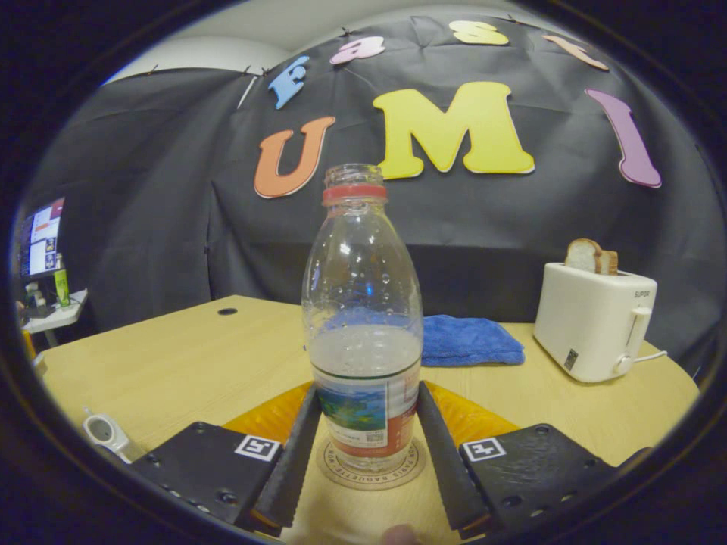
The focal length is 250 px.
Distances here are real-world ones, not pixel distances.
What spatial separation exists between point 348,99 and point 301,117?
208 millimetres

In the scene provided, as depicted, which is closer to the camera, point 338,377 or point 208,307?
point 338,377

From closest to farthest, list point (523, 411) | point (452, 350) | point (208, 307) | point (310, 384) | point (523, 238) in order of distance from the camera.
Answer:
point (310, 384) → point (523, 411) → point (452, 350) → point (523, 238) → point (208, 307)

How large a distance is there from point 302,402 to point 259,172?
0.90 m

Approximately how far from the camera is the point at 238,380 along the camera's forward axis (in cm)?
26.7

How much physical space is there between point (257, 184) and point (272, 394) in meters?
0.80

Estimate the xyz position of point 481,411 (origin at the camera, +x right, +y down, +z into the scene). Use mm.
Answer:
(56, 75, 88)

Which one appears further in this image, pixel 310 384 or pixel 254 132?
pixel 254 132

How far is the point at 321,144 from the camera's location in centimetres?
63.2

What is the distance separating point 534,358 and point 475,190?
1.195 feet

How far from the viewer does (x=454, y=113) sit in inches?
16.39

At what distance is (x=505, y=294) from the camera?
41.9cm

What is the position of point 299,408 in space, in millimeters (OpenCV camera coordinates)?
(-33, 76, 100)

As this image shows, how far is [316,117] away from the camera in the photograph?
25.61 inches

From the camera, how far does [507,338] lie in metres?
0.34

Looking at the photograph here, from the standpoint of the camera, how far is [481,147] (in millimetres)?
399

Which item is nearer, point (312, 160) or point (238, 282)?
point (312, 160)

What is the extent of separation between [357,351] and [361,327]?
0.01 meters

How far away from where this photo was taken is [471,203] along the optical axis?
42.4 cm

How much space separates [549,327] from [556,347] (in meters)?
0.05

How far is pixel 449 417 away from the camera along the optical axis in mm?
89

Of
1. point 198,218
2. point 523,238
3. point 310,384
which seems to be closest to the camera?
point 310,384

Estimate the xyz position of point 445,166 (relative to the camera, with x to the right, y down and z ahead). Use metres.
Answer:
(0.170, -0.255, 0.444)
